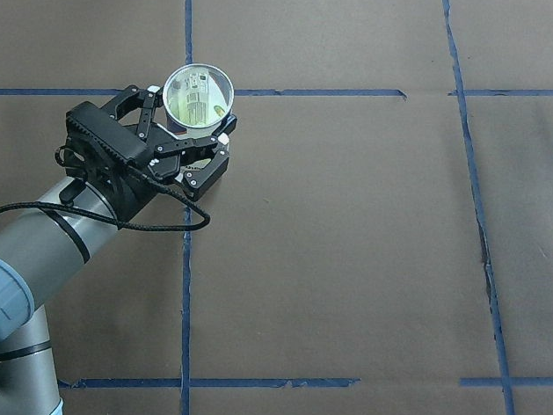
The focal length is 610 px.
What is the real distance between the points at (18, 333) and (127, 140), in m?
0.234
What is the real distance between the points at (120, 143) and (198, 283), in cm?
32.2
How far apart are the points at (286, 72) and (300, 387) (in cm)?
43.7
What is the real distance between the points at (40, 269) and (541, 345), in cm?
63.1
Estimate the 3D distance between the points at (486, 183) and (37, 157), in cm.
62.5
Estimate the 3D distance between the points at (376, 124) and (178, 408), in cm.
47.3
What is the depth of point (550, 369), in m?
0.764
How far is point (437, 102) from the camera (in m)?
0.894
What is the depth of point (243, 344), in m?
0.771
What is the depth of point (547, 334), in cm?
78.5
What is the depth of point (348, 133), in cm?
87.6
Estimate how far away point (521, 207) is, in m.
0.838
